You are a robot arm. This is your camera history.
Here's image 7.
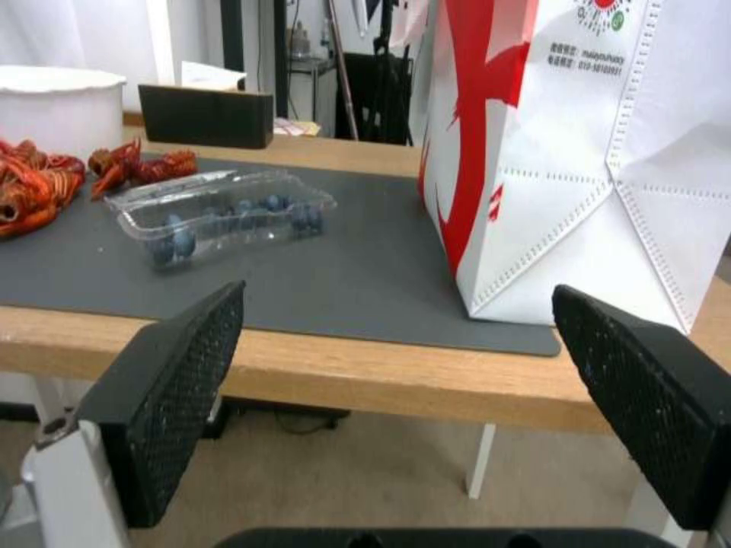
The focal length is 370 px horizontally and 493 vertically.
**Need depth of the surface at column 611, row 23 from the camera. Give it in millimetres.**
It's 237 millimetres away.

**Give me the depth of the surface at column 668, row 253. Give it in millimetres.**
Close to 286 millimetres.

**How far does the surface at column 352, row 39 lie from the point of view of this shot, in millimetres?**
About 2773 millimetres from the camera.

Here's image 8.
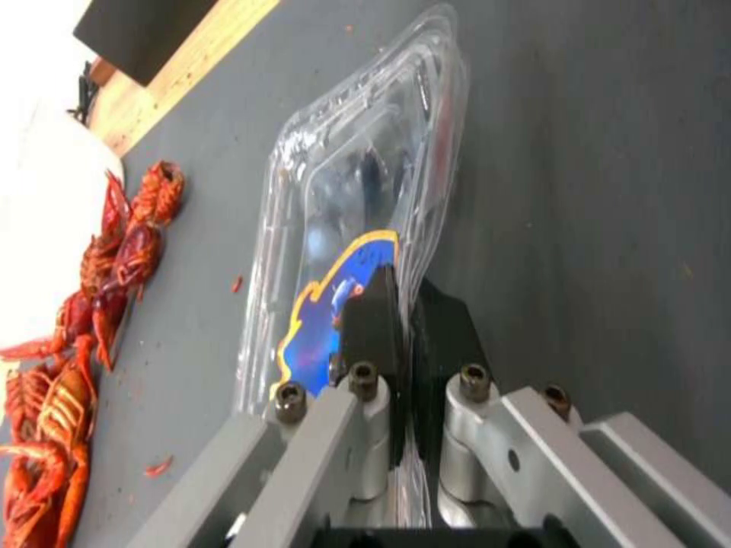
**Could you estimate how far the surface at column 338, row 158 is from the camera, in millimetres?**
Its depth is about 174 millimetres.

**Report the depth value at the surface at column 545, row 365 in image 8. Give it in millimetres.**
120 millimetres from the camera.

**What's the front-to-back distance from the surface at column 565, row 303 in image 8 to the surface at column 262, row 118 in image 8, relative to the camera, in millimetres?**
by 149 millimetres

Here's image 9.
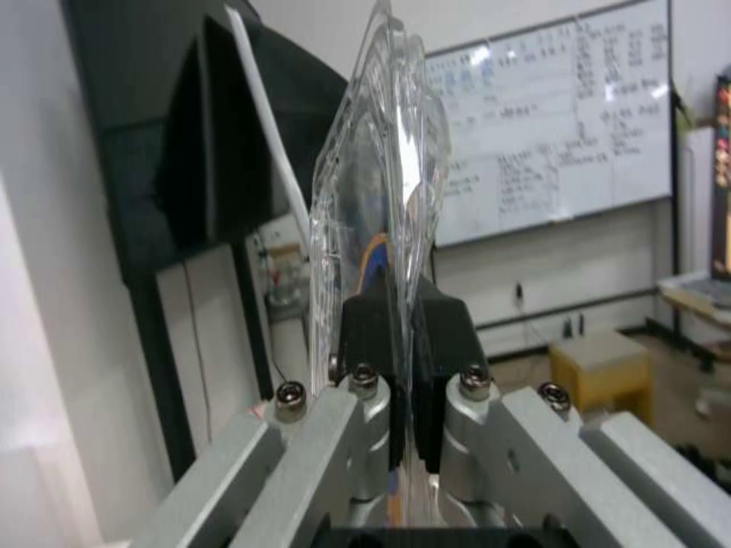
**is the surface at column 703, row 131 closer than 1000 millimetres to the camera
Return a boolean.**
False

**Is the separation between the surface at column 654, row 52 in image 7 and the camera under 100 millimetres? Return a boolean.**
False

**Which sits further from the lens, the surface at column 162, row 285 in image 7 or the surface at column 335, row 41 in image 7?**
It's the surface at column 335, row 41 in image 7.

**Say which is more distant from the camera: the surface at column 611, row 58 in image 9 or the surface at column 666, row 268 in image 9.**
My answer is the surface at column 666, row 268 in image 9.

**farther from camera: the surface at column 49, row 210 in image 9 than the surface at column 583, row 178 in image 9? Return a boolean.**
False

